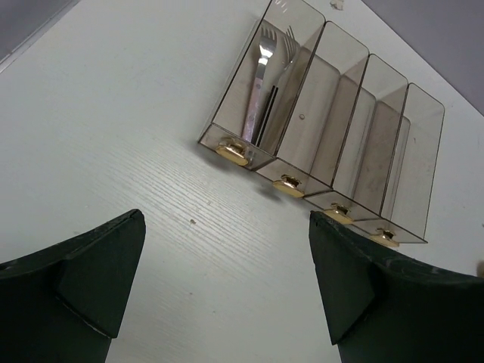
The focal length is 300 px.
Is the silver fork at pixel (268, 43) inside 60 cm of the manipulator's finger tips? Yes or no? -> Yes
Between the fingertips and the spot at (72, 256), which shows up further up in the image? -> The fingertips
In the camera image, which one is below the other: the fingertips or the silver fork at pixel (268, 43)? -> The fingertips
